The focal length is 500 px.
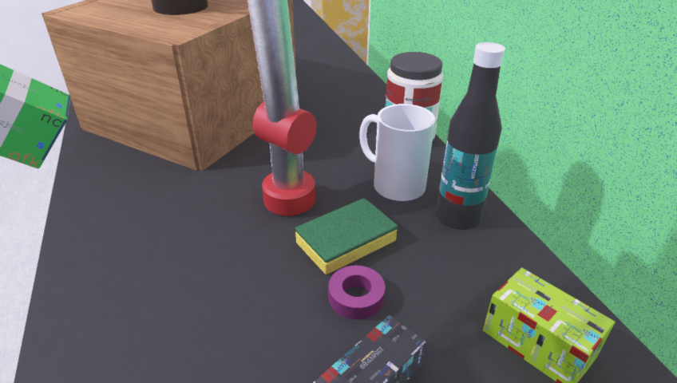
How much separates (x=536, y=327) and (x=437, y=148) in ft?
1.302

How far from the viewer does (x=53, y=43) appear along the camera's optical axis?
2.492 ft

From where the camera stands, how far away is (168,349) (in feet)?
1.630

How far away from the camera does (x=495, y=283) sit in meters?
0.570

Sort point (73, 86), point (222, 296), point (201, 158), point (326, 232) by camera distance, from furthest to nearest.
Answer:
point (73, 86) > point (201, 158) > point (326, 232) > point (222, 296)

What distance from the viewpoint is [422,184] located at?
0.692 meters

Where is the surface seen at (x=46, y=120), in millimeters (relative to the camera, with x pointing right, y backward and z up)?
(-194, -331, 47)

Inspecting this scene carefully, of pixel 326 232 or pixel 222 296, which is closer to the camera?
pixel 222 296

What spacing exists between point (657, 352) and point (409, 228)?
600 millimetres

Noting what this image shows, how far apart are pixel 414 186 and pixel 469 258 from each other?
13.1cm

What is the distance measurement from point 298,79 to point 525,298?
68.6 centimetres

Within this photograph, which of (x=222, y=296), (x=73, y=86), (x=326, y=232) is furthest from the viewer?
(x=73, y=86)

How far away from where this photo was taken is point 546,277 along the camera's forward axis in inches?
22.76

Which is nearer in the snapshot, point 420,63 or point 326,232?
point 326,232

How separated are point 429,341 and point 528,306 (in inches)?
4.08

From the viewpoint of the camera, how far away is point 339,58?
3.640ft

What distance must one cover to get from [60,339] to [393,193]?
1.407 feet

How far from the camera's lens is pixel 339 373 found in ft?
1.421

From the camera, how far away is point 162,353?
49.4cm

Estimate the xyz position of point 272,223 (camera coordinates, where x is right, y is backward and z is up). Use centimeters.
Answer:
(-8.6, -65.3, -4.2)

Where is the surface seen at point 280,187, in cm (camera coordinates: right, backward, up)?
(-7.6, -65.5, 0.5)

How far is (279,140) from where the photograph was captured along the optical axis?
0.597m
